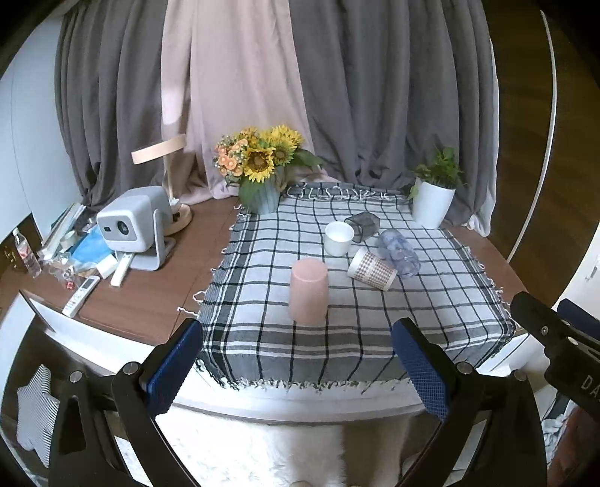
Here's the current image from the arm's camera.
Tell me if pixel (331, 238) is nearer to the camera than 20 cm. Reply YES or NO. NO
